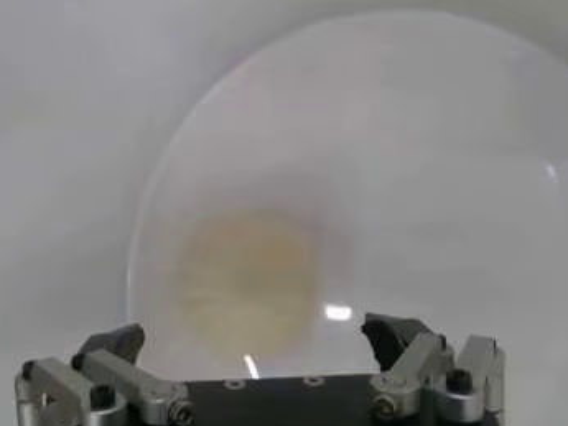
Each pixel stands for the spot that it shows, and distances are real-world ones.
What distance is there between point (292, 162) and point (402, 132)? I'd say 2.7 in.
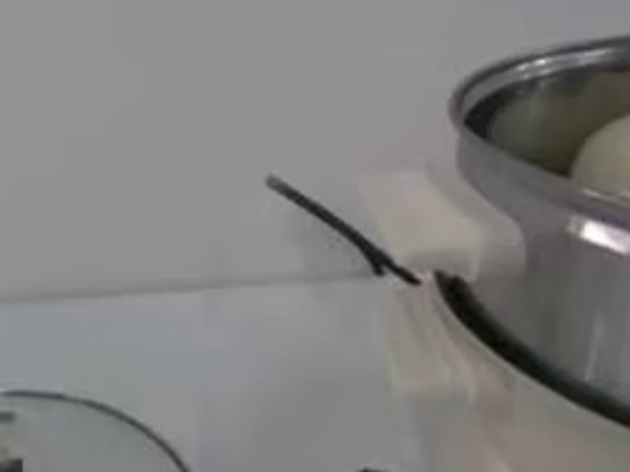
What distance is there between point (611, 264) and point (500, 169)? I'd say 2.0 in.
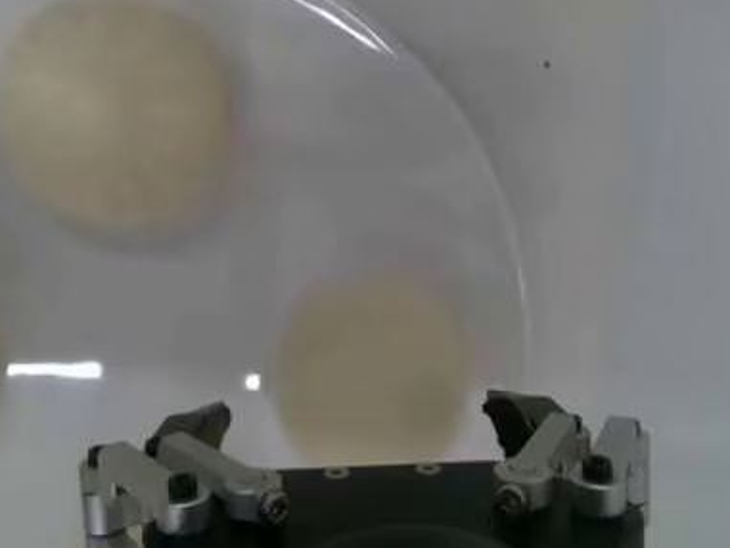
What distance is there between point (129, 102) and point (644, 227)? I'd say 9.8 in.
